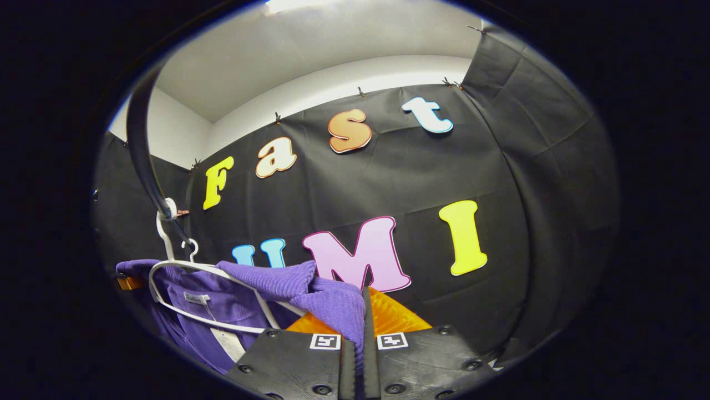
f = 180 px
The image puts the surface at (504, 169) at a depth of 54.3cm.
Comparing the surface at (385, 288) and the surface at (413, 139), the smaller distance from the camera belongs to the surface at (385, 288).
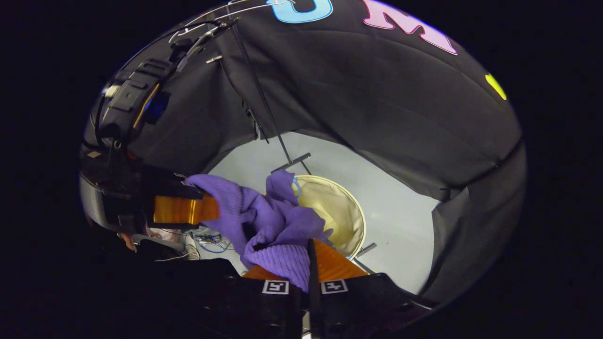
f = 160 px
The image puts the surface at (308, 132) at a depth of 96.6cm.
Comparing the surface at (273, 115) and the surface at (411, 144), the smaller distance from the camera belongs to the surface at (411, 144).
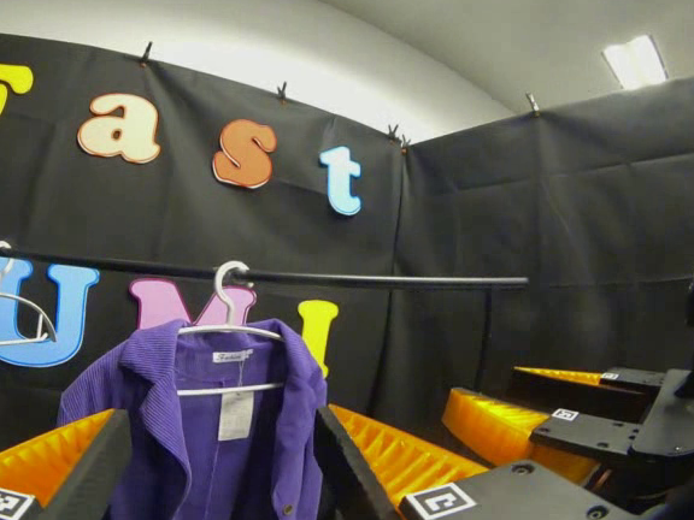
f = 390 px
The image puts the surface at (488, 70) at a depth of 262.6cm.
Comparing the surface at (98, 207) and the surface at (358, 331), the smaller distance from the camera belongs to the surface at (98, 207).
